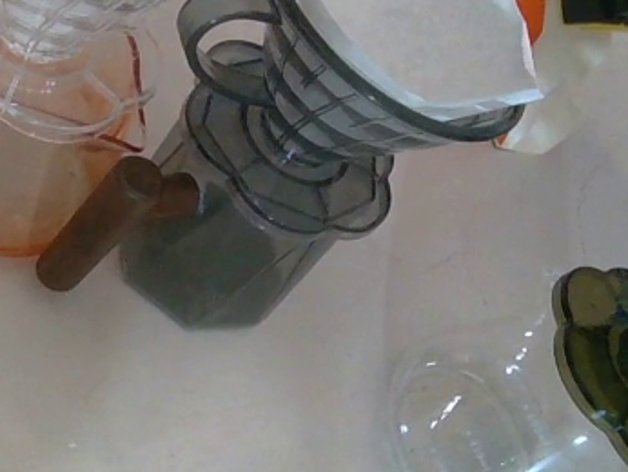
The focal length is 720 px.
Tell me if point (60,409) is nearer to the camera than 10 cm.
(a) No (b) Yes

(a) No

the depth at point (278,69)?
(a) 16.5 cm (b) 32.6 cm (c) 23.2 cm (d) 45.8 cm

(c) 23.2 cm

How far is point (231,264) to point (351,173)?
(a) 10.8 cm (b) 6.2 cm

(b) 6.2 cm

